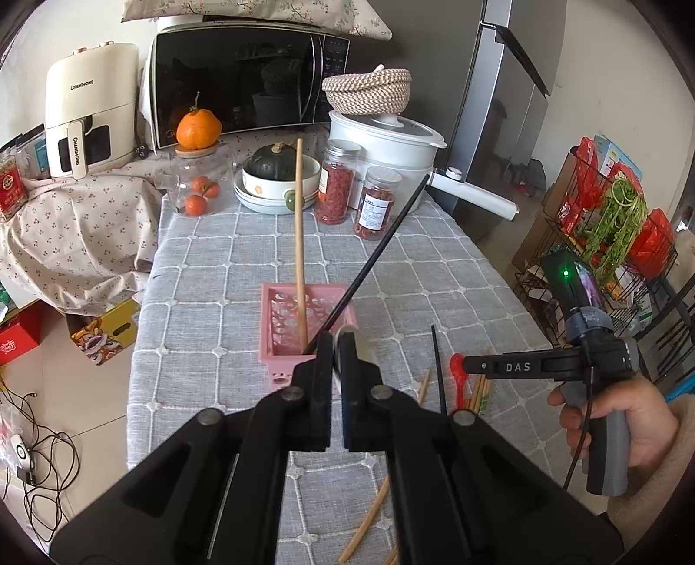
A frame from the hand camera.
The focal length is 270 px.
The camera sees the point at x=417, y=233 at a depth of 0.496 meters.
The range from the camera to the point at x=456, y=287 is 0.403 meters.
Of the point at x=521, y=191 and the point at x=415, y=340, nearest the camera position is the point at x=415, y=340.
When the point at x=368, y=290 and the point at x=493, y=177 are compared by distance to the camera, the closer is the point at x=368, y=290.
The point at x=560, y=228 has a depth from the camera of 0.459 meters.
